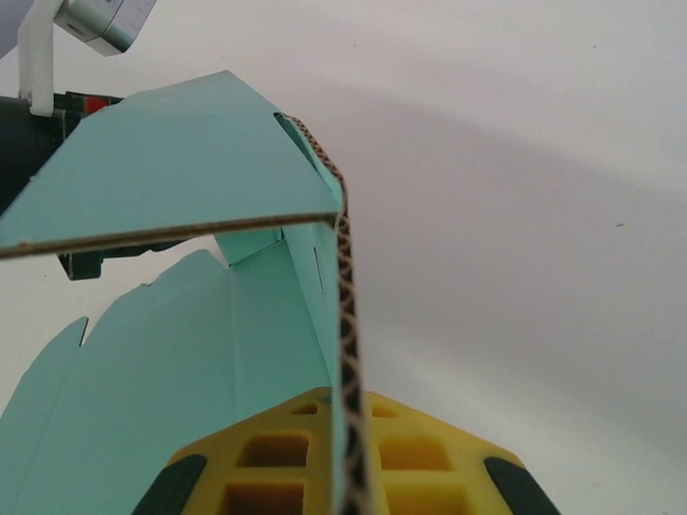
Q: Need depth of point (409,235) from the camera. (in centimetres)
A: It's roughly 29.3 centimetres from the lens.
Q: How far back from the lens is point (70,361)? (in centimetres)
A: Looks like 29.9 centimetres.
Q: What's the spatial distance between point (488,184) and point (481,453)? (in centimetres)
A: I get 25.8 centimetres.
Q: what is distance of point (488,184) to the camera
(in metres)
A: 0.296 metres, roughly.
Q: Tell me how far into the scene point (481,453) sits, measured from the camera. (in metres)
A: That's 0.065 metres.
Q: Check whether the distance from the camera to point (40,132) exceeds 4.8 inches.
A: yes
